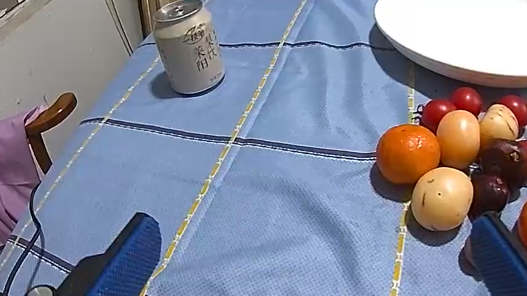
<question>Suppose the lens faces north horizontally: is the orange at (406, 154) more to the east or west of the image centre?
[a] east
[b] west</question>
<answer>a</answer>
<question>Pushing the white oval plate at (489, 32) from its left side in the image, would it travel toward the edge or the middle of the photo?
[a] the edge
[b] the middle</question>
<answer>a</answer>
